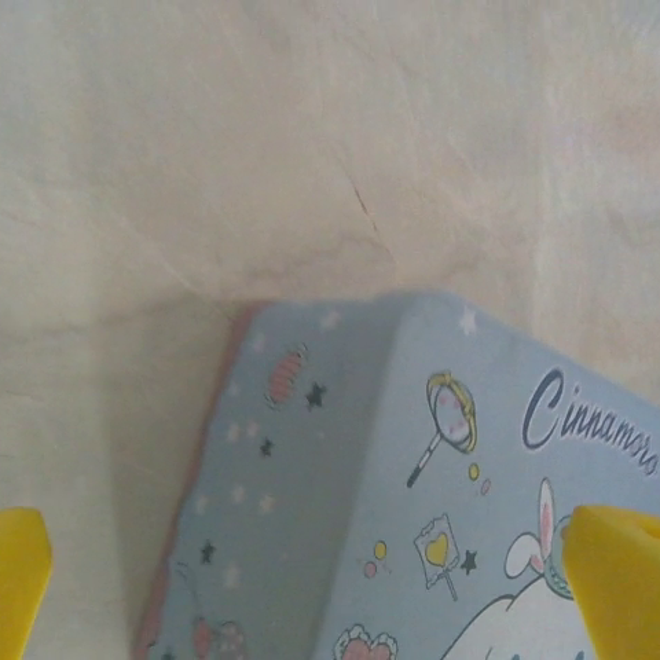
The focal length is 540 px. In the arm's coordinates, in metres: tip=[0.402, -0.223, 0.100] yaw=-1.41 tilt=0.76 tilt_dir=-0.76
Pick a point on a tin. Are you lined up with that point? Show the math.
Tin: pixel (420, 481)
Going straight down, the gripper lands at: (138, 449)
Gap right in the picture ≈ 0.033 m
Gap up in the picture ≈ 0.003 m
Picture right, in the arm's axes = (cos(yaw), sin(yaw)) = (cos(-1.41), sin(-1.41)) = (0.160, -0.987)
Picture up, in the arm's axes = (-sin(yaw), cos(yaw)) = (0.987, 0.160)
Move = gap right × picture right + gap up × picture up = 0.033 × (0.160, -0.987) + 0.003 × (0.987, 0.160) = (0.008, -0.032) m
Goal = tip + move = (0.402, -0.223) + (0.008, -0.032) = (0.410, -0.255) m
Distance to move = √(0.008² + (-0.032)²) = 0.033 m
Lined up (within 0.02 m)? 0.033 ≥ 0.02, so no
